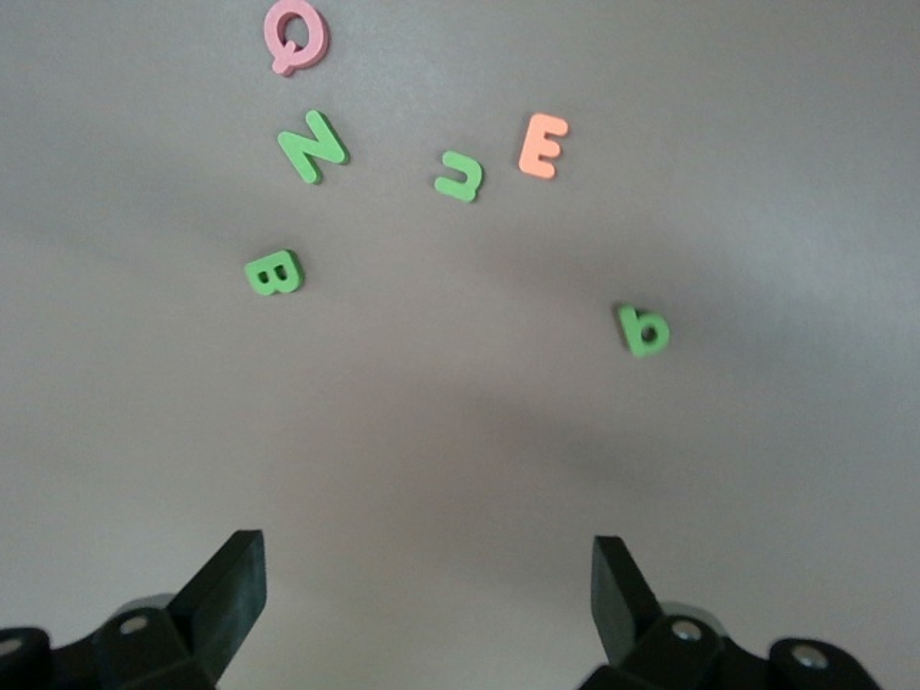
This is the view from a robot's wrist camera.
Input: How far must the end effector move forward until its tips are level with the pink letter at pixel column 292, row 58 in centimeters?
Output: Close to 16.2 cm.
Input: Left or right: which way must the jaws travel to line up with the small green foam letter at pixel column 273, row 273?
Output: I'm going with left.
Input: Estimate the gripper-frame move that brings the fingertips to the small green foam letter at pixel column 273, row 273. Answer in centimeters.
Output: It's 11.0 cm to the left, 9.4 cm up and 19.4 cm forward.
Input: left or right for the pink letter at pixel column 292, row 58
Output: The pink letter at pixel column 292, row 58? left.
